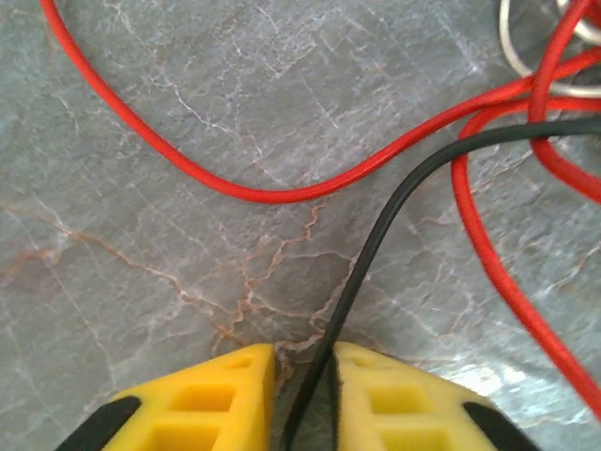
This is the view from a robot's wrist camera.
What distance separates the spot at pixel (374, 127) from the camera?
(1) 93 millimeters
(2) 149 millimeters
(1) 93 millimeters
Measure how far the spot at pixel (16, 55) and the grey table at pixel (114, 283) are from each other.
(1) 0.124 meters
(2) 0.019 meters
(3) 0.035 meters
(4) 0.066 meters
(4) 0.066 meters
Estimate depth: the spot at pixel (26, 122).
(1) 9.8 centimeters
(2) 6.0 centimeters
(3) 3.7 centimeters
(1) 9.8 centimeters
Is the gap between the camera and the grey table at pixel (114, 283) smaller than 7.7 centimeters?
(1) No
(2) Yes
(1) No
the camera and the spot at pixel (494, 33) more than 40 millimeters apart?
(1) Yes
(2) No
(1) Yes
